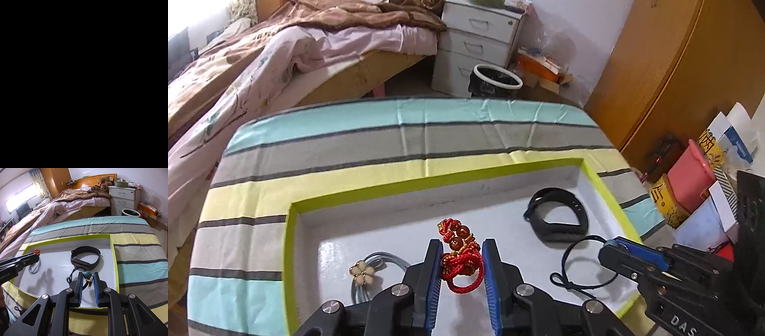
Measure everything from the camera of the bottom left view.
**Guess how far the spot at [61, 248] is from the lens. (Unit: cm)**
Looks like 22.4 centimeters.

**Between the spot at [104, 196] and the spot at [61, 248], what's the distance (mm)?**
Looks like 1079 millimeters.

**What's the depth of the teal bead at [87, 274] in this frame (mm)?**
Somewhere near 116 millimeters.

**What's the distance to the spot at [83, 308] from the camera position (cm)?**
Around 9.0 centimeters.

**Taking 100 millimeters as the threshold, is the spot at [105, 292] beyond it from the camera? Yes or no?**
no

